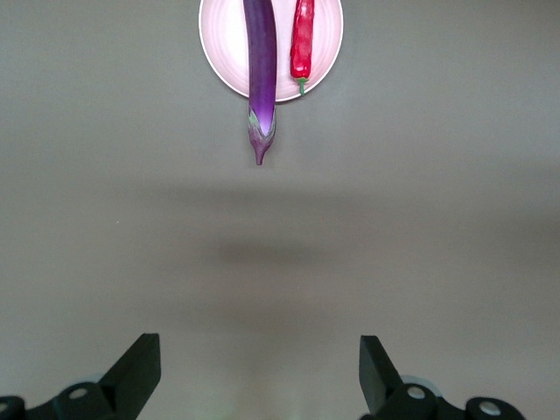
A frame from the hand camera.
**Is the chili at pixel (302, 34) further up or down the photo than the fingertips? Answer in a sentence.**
The chili at pixel (302, 34) is further up in the photo.

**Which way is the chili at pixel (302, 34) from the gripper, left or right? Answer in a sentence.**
Horizontally, the chili at pixel (302, 34) is offset from the gripper to the right.

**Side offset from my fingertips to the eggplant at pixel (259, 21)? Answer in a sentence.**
Relative to the jaws, the side-to-side position of the eggplant at pixel (259, 21) is 2.1 cm left.

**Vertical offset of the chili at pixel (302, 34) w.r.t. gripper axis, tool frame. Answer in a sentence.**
In the wrist camera image, the vertical offset of the chili at pixel (302, 34) from the gripper's pointing line is 27.8 cm up.

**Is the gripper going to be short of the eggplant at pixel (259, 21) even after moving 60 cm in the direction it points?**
No.

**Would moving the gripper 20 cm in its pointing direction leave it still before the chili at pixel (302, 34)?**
Yes.

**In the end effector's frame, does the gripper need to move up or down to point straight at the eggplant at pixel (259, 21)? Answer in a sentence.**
To aim directly at the eggplant at pixel (259, 21), the end effector must shift, in its own frame, up.

